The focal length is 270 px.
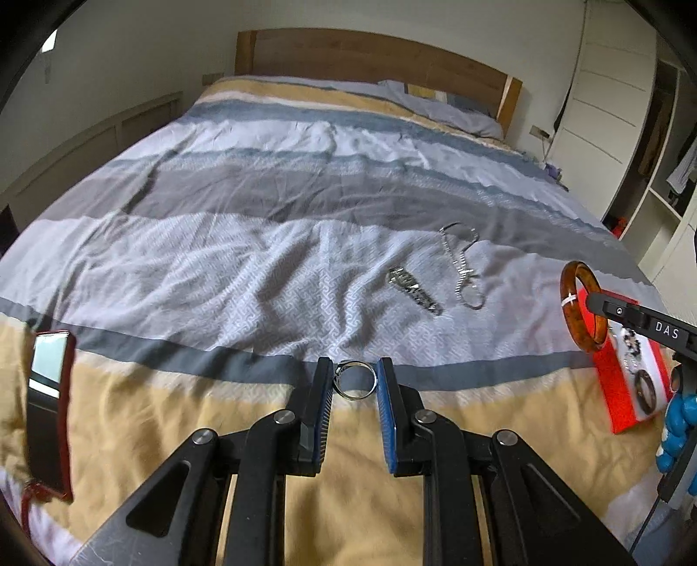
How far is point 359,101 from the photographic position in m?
1.01

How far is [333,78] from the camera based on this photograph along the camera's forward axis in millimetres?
1209

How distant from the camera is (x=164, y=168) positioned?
0.37 metres

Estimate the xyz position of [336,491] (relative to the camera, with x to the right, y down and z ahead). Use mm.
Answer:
(-10, 112, 125)

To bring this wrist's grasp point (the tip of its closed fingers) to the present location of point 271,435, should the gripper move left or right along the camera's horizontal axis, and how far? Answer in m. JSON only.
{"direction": "left", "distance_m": 0.023}

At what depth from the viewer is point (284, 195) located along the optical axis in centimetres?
33.6

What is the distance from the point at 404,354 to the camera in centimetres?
20.6

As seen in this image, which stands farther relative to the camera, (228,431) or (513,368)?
(513,368)

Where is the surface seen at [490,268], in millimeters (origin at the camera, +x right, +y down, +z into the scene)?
(168, -34, 300)

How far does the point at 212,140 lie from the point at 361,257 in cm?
53.5

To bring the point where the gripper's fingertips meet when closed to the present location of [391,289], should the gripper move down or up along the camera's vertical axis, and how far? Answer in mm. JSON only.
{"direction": "up", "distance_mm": 42}

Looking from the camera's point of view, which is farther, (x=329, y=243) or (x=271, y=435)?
(x=329, y=243)

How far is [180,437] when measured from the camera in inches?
5.18

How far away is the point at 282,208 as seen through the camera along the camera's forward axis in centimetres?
31.4

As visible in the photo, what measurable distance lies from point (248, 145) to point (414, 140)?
49.8 cm

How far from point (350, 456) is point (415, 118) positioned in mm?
1347

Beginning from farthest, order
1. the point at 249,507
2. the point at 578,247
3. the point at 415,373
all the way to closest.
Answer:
1. the point at 578,247
2. the point at 415,373
3. the point at 249,507

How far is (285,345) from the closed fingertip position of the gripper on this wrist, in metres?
0.08

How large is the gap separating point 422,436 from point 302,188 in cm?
35.9

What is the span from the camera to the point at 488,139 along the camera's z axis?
115.4 centimetres

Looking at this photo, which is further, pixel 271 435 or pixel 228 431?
pixel 228 431

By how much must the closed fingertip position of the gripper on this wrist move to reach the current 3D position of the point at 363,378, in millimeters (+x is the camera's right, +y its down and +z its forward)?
(7, 22, 50)

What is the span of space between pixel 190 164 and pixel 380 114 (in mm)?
857

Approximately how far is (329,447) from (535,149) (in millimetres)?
2323

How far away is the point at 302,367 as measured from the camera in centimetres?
18.3

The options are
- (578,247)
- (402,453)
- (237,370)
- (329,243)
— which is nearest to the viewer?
(402,453)

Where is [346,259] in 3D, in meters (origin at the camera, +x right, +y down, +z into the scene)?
(-0.008, -0.037, 0.265)
